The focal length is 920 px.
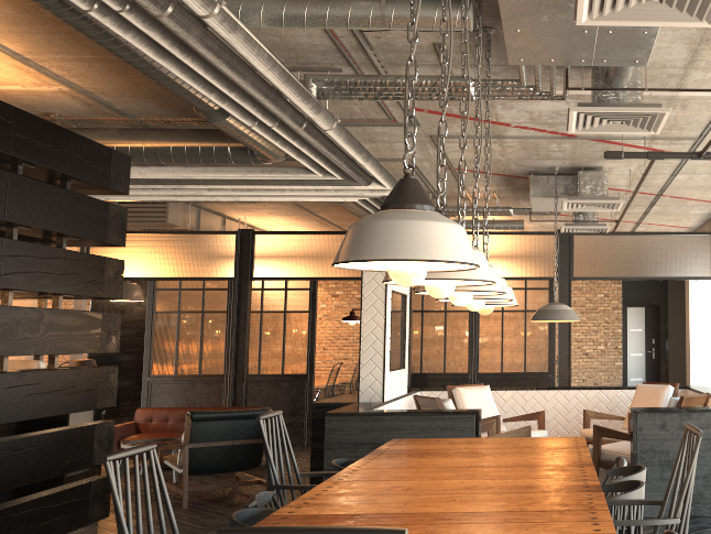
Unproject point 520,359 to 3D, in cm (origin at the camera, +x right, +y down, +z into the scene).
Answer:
(220, 126, 1230)

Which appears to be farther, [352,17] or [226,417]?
[226,417]

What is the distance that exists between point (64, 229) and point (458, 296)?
3.75 meters

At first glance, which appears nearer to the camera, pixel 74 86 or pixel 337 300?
pixel 74 86

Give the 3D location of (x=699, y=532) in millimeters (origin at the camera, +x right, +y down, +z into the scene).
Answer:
(2409, 1908, 6207)

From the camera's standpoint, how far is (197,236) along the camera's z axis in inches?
481

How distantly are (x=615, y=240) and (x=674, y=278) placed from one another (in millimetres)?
875

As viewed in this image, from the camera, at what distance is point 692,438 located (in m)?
3.39

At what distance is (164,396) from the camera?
13.2 meters

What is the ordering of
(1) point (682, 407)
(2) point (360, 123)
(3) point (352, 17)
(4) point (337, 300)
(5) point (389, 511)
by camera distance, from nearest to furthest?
(5) point (389, 511)
(3) point (352, 17)
(1) point (682, 407)
(2) point (360, 123)
(4) point (337, 300)

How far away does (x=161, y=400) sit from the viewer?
13.2 meters

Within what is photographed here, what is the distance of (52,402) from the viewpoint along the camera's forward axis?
6533 millimetres

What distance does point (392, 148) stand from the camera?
845 centimetres

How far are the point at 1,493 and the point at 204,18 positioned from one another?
3.42m

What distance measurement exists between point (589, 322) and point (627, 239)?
4866 millimetres

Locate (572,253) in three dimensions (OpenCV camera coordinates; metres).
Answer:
(2.67, -0.15, 11.20)

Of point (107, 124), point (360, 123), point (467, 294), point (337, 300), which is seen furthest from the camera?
point (337, 300)

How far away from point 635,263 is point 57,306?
680 centimetres

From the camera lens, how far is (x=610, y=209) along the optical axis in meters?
9.16

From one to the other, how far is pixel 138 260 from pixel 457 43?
7.74 metres

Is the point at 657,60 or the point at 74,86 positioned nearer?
the point at 657,60

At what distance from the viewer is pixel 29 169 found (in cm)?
649

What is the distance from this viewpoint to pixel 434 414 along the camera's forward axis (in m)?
7.25
